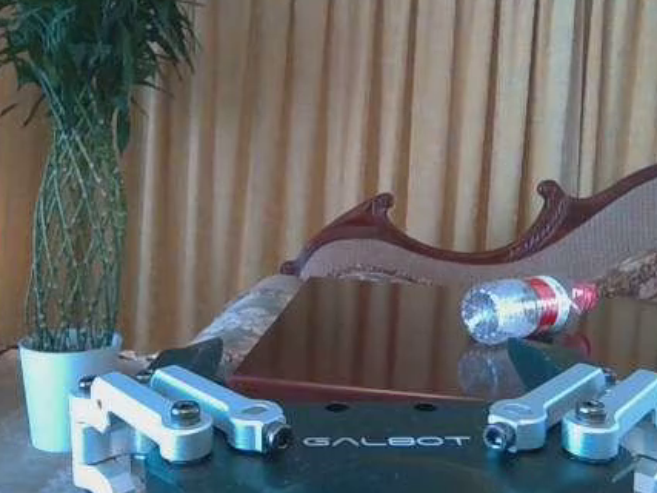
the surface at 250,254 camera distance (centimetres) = 269
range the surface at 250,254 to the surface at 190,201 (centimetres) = 35
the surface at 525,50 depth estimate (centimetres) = 242
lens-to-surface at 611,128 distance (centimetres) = 249
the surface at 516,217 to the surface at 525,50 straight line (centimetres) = 69
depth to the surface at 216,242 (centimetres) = 267
